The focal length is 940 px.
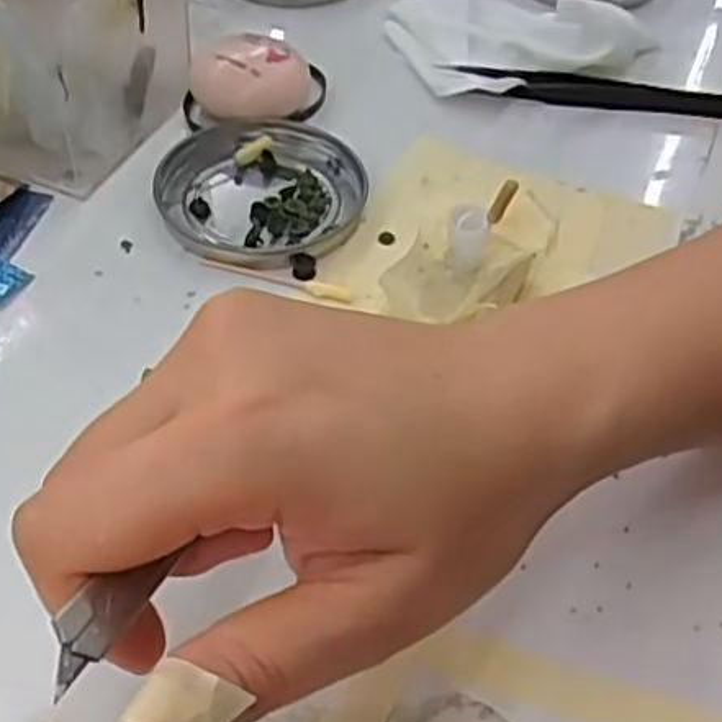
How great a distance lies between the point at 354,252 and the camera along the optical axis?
0.359m

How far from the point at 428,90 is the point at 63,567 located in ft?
1.045

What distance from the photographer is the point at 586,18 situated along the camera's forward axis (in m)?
0.437

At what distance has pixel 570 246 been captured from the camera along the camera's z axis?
0.359 meters

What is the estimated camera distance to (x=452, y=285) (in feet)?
0.991

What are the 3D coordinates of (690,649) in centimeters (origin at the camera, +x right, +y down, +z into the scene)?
(9.1, 8.0, 25.4)

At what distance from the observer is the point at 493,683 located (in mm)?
243

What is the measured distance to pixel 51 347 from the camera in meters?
0.321

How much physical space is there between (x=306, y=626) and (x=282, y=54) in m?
0.294

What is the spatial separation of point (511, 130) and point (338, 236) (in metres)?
0.115

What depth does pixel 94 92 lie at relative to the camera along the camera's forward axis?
0.371m

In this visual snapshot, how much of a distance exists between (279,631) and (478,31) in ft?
1.154

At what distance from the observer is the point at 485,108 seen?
16.81 inches

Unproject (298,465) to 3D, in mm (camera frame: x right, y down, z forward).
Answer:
(-11, 19, 167)

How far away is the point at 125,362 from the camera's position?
0.320 m

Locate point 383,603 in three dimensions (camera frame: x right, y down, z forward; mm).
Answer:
(4, 46, 175)
